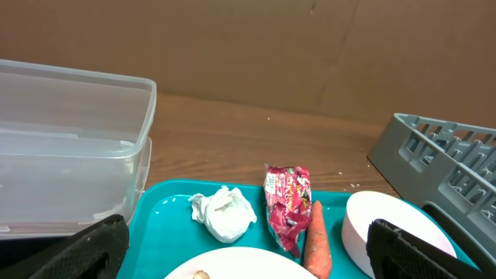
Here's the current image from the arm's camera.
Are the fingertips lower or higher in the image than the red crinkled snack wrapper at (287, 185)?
lower

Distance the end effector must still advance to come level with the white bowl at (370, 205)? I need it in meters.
0.194

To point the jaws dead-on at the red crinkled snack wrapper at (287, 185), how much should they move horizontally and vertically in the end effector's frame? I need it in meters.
right: 0.053, down: 0.134

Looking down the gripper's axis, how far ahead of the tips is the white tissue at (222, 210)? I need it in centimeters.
14.8

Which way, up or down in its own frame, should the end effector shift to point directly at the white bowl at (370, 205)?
down

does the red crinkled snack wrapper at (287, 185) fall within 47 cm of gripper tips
yes

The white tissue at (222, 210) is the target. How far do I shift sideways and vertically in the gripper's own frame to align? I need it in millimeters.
left: 28, down: 123

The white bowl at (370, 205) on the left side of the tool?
no

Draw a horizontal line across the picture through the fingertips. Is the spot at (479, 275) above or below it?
below

